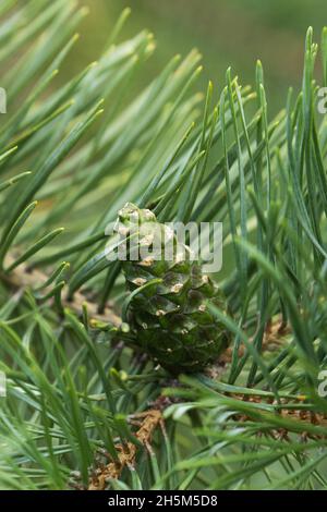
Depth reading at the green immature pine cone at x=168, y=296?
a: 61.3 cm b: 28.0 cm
b: 28.0 cm
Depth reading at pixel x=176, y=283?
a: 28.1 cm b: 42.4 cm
a: 28.1 cm
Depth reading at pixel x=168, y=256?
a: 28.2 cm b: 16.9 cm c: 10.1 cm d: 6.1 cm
a: 28.2 cm
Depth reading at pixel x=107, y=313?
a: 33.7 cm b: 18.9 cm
a: 33.7 cm
